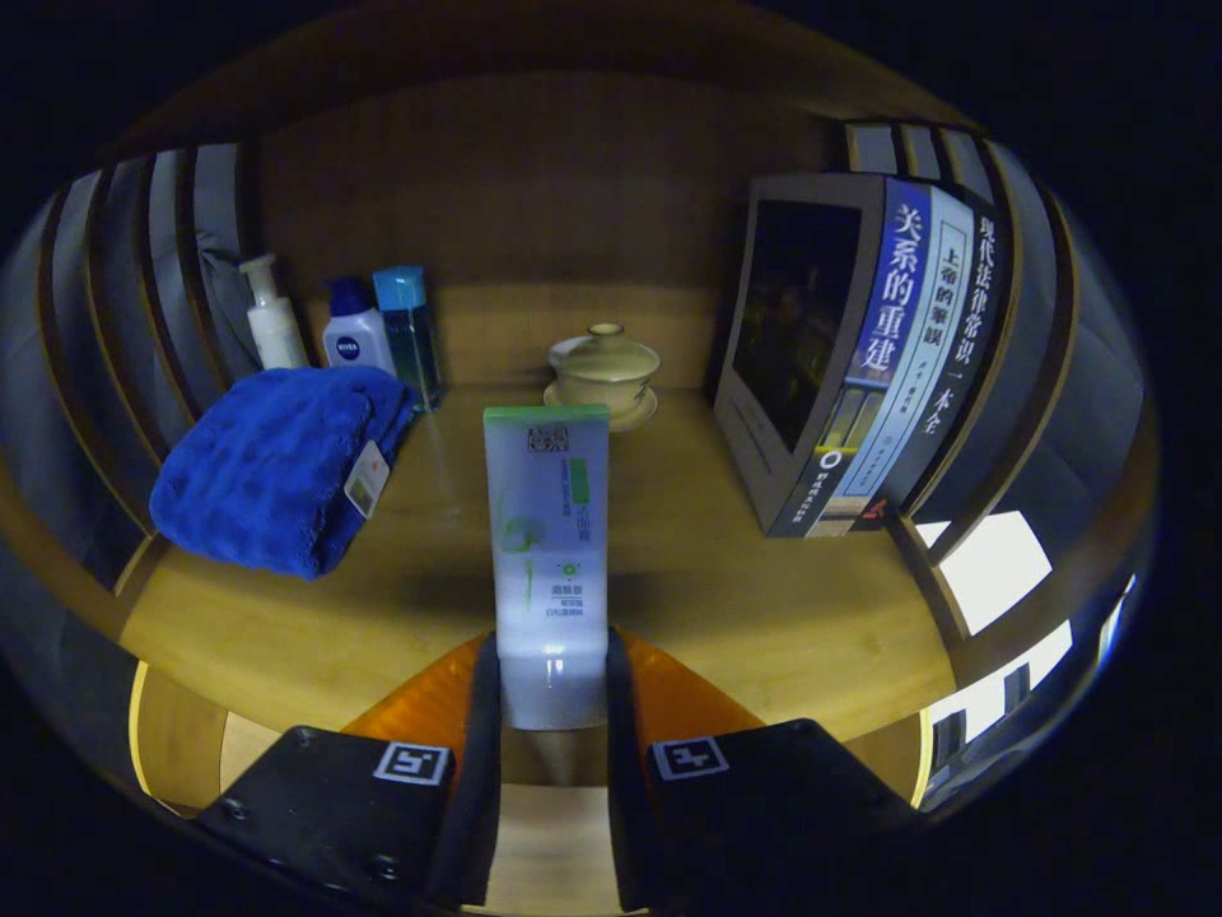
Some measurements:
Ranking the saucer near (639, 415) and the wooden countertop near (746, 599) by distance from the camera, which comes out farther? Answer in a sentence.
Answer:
It's the saucer.
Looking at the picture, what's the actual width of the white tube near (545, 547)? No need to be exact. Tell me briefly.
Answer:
About 33 millimeters, judging by the image.
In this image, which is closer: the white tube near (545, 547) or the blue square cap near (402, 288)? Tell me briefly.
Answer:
Closer: the white tube
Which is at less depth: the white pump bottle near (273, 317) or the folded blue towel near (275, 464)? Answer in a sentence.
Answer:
It looks like the folded blue towel is nearer.
